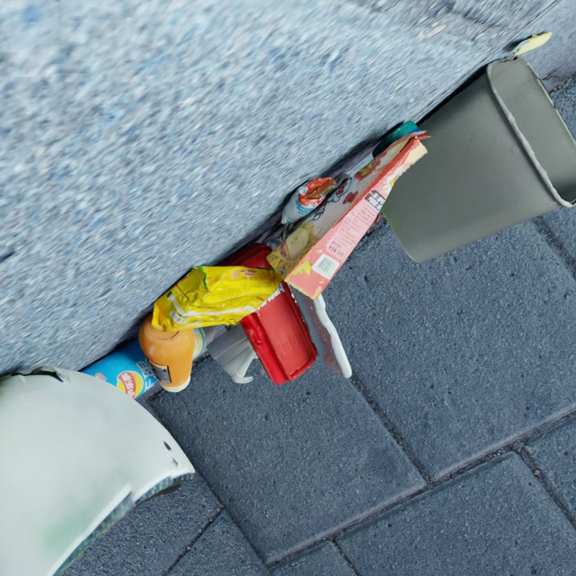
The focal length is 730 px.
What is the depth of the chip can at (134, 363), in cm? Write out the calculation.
Edges: (81, 372), (205, 329)
Real size parallel to the image plane ≈ 17.5 cm
Apparent size = sqrt((205 - 81)^2 + (372 - 329)^2) = 131 px
Distance from the camera = focal length * real size / apparent size = 730 * 17.5 / 131 = 97.5 cm
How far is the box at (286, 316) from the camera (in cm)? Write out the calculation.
Edges: (208, 350), (344, 351)
Real size parallel to the image plane ≈ 17.0 cm
Apparent size = sqrt((344 - 208)^2 + (351 - 350)^2) = 136 px
Distance from the camera = focal length * real size / apparent size = 730 * 17.0 / 136 = 91.2 cm
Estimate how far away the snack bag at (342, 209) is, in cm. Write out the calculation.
Edges: (284, 280), (427, 136)
Real size parallel to the image plane ≈ 21.5 cm
Apparent size = sqrt((427 - 284)^2 + (280 - 136)^2) = 203 px
Distance from the camera = focal length * real size / apparent size = 730 * 21.5 / 203 = 77.3 cm
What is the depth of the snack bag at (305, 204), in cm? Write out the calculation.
Edges: (282, 224), (329, 177)
Real size parallel to the image plane ≈ 7.1 cm
Apparent size = sqrt((329 - 282)^2 + (224 - 177)^2) = 66 px
Distance from the camera = focal length * real size / apparent size = 730 * 7.1 / 66 = 78.5 cm
